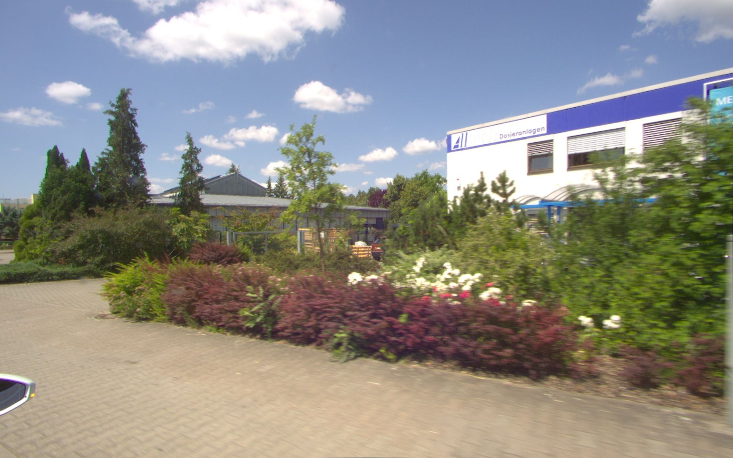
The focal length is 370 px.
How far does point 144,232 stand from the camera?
15352 millimetres

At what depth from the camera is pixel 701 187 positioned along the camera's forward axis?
368 centimetres

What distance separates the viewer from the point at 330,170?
856cm

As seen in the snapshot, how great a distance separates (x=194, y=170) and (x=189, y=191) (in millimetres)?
1146

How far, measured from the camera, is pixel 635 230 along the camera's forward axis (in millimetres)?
5115

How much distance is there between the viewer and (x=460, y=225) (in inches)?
333

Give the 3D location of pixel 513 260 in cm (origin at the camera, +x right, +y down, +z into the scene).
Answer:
(208, 34, 534)

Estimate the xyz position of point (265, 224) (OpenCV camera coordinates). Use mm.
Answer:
(-5496, -578, 20346)

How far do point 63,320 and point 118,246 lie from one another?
9.06 meters

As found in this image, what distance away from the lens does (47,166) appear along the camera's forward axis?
16773 mm

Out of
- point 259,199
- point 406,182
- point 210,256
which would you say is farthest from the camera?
point 406,182

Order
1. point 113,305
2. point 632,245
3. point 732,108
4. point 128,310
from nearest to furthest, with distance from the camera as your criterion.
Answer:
point 732,108
point 632,245
point 128,310
point 113,305

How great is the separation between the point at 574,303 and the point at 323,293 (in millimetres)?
3903

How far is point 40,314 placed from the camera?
734 centimetres

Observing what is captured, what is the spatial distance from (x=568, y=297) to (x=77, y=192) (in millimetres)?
19474

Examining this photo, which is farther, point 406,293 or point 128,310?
point 128,310

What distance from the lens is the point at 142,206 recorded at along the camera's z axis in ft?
61.9

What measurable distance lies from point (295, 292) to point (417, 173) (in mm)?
46541

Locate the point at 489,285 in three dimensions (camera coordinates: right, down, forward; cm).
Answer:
(183, 70, 559)

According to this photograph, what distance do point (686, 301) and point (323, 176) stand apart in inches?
256

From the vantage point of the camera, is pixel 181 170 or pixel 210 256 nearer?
pixel 210 256

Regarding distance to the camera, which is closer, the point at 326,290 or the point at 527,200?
the point at 326,290

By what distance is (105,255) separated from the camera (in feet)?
47.4
